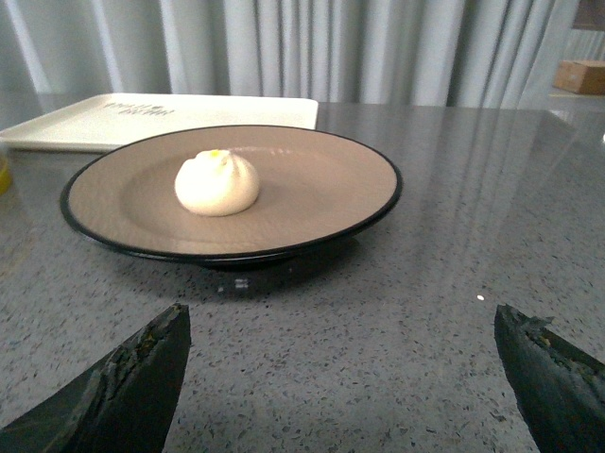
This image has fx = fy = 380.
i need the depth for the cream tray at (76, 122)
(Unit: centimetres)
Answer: Approximately 54.8 centimetres.
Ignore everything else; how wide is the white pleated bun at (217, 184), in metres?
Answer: Approximately 0.058 metres.
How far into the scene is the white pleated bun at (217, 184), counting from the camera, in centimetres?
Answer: Approximately 24.4 centimetres.
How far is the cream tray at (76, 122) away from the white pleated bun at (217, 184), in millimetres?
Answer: Approximately 432 millimetres.
